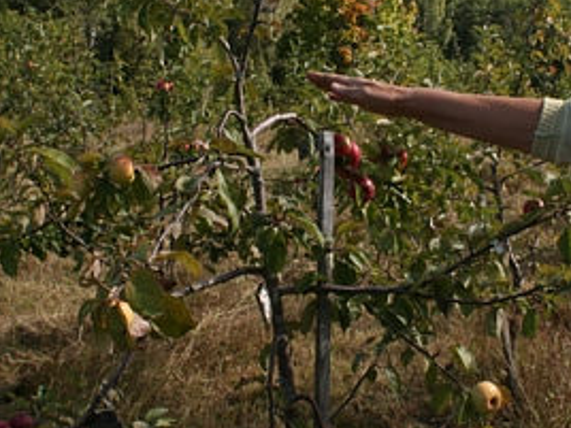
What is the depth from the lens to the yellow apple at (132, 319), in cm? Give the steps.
Edge pixels: (111, 303), (148, 336)
True size parallel to the image plane: about 5.9 cm
Size in the image = sqrt((148 - 111)^2 + (336 - 303)^2) = 50 px
Focal length: about 920 px
Depth = focal length * true size / size in the image = 920 * 5.9 / 50 = 108.6 cm
